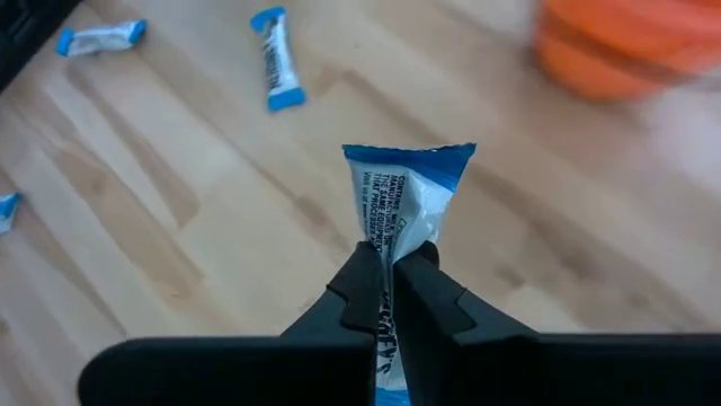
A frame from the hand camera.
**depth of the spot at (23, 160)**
38.2 centimetres

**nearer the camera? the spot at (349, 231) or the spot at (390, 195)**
the spot at (390, 195)

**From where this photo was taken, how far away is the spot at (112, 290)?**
33.5 centimetres

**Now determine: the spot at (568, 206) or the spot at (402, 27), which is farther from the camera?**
the spot at (402, 27)

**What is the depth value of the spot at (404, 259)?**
9.3 centimetres

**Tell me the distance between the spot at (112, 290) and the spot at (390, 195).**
34.4 centimetres

